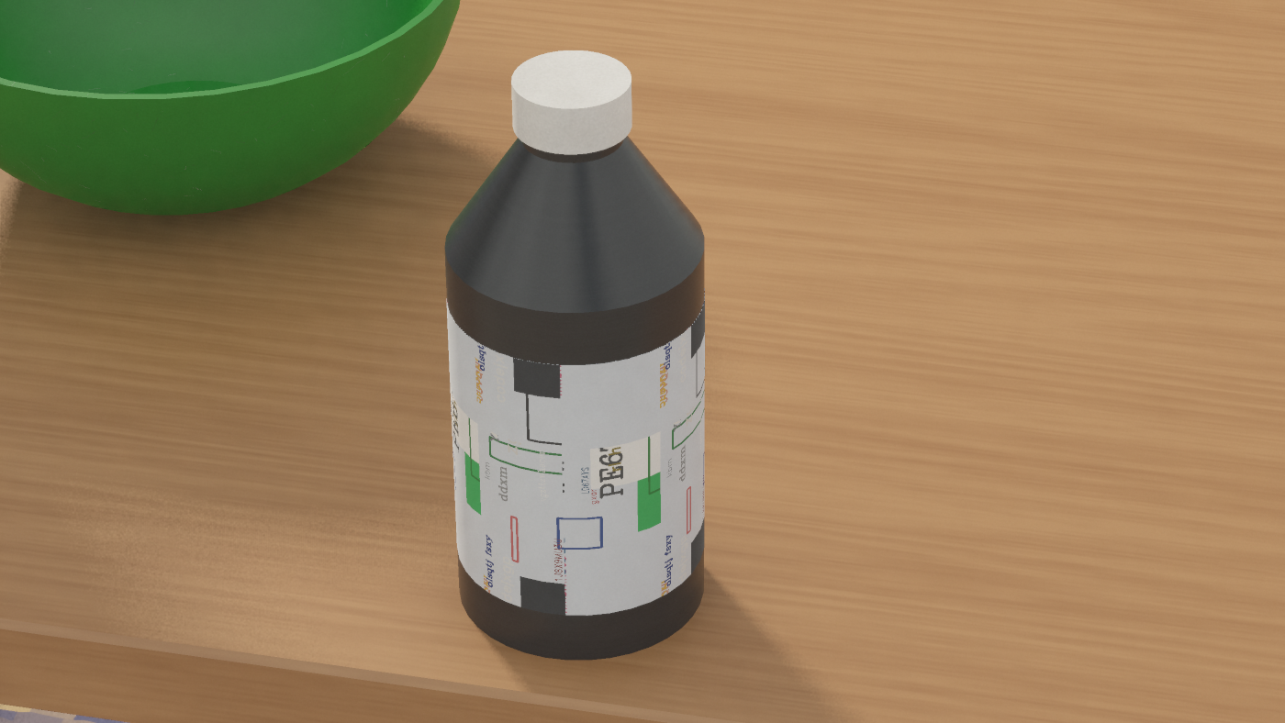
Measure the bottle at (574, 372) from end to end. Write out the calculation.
Physical span ≈ 16.5 cm
Edges: (574, 50), (574, 660)
Span in the image = 660 − 50 = 610 px
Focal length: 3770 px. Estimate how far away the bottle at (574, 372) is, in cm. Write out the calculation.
Distance = focal length × physical span / span in the image = 3770 × 16.5 / 610 = 102.0 cm
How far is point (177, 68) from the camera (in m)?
1.258
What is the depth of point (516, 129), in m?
0.941
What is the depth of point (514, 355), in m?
0.949
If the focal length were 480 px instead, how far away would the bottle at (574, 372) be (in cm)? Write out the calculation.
Distance = focal length × physical span / span in the image = 480 × 16.5 / 610 = 13.0 cm
